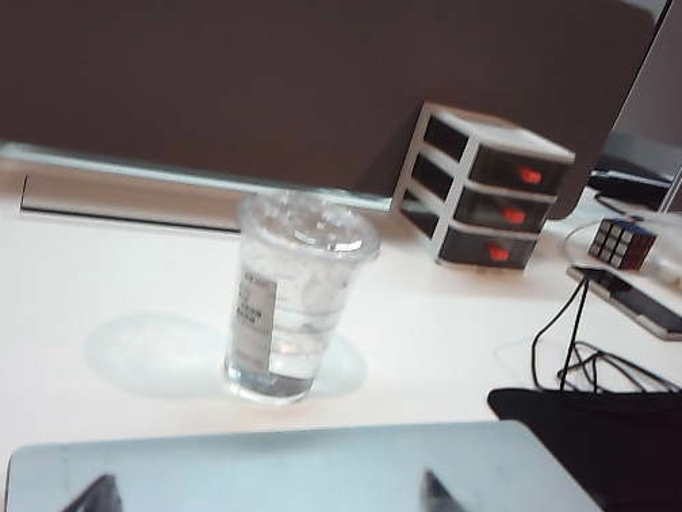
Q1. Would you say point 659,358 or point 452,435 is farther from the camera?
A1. Point 659,358

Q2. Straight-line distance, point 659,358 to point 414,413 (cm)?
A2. 35.4 cm

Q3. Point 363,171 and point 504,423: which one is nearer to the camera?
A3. Point 504,423

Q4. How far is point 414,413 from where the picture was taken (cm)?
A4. 44.4 cm

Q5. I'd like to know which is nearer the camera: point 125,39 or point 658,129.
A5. Point 125,39

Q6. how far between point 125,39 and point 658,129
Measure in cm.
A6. 105.4 cm

